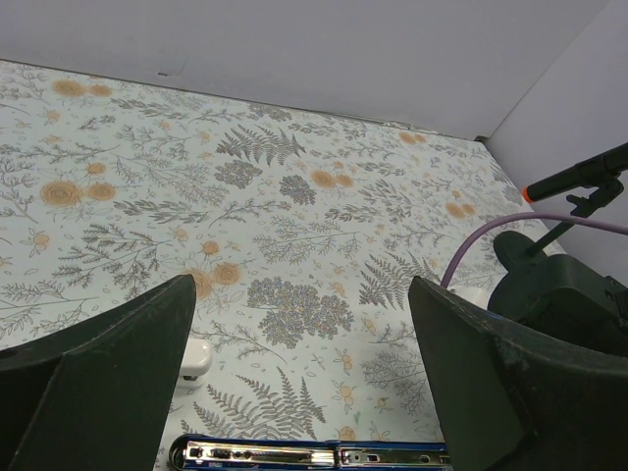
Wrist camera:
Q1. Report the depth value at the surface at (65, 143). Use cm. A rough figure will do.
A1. The distance between the lens and the surface at (65, 143) is 47 cm.

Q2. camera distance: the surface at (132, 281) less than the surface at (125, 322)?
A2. No

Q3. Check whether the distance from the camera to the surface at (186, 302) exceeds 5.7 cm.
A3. Yes

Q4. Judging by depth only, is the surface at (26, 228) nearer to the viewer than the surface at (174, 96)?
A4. Yes

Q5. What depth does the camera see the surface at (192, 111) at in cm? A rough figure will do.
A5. The surface at (192, 111) has a depth from the camera of 60 cm.

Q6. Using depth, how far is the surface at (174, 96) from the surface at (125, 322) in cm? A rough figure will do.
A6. The direct distance between the surface at (174, 96) and the surface at (125, 322) works out to 59 cm.

